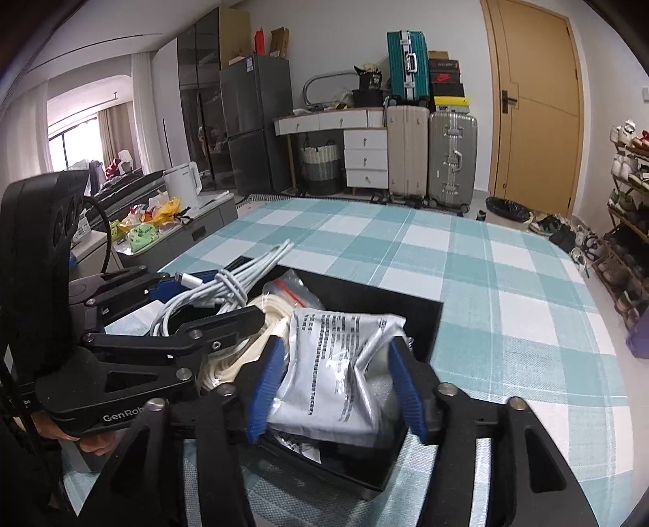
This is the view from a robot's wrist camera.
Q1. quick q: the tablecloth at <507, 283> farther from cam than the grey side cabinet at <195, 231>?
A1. No

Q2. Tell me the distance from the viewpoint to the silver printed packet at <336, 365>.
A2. 11.5 cm

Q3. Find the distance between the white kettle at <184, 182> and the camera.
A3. 88.0 cm

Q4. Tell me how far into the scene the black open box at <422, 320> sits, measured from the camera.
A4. 15.0 cm

